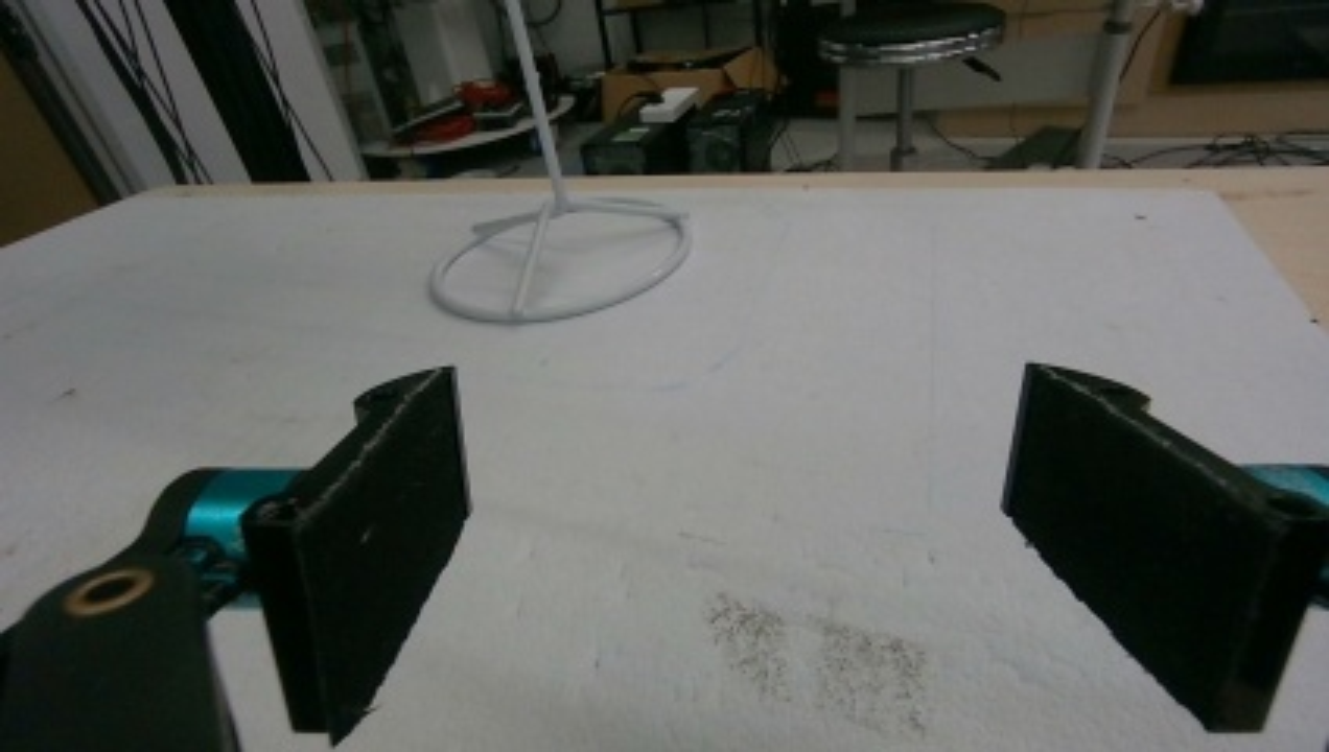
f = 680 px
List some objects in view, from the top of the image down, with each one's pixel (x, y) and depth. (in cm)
black round stool: [904, 36], 111.4 cm
cardboard box: [750, 67], 239.7 cm
white power adapter: [675, 101], 165.0 cm
black electronic device: [735, 133], 160.2 cm
black electronic device: [631, 145], 148.1 cm
white wire stand: [565, 258], 35.2 cm

